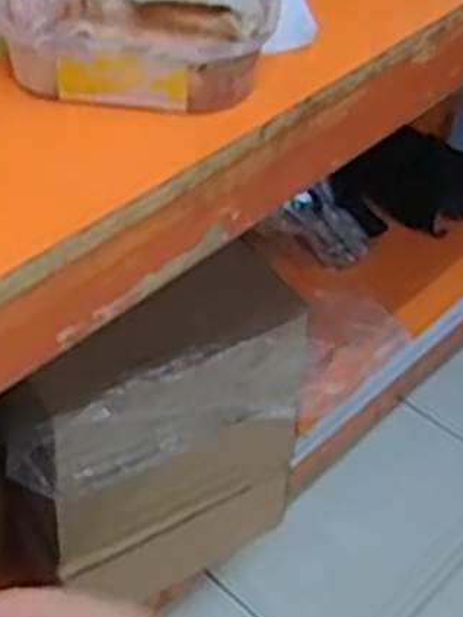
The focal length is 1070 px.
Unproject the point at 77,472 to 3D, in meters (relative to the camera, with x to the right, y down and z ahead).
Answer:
(-0.130, 0.138, 0.909)

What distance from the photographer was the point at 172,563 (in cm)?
108.9

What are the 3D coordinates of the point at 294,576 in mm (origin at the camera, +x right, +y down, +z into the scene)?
(82, 357, 1488)

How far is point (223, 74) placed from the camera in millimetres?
538

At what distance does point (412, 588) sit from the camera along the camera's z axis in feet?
4.801

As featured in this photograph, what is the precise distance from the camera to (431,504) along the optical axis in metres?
1.472

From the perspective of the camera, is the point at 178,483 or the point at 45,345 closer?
the point at 45,345

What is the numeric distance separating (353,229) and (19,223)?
95.5 cm

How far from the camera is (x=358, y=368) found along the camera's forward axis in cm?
102.1

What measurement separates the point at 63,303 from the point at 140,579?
0.633 m

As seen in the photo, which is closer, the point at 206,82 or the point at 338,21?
the point at 206,82

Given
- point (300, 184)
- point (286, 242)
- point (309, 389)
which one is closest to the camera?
point (300, 184)

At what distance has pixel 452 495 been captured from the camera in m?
1.466

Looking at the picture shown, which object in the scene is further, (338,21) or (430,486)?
(430,486)

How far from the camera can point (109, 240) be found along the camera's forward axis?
0.507 metres

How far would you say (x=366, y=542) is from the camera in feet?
4.865

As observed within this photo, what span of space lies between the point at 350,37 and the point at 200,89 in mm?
713

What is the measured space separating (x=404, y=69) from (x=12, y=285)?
0.967 ft

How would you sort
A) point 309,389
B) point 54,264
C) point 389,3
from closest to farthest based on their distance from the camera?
point 54,264 → point 309,389 → point 389,3

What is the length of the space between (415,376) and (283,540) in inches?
11.33

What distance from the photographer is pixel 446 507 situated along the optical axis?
1468 mm

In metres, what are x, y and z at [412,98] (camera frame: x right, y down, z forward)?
(0.111, -0.130, 0.662)

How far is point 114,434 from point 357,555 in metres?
0.676
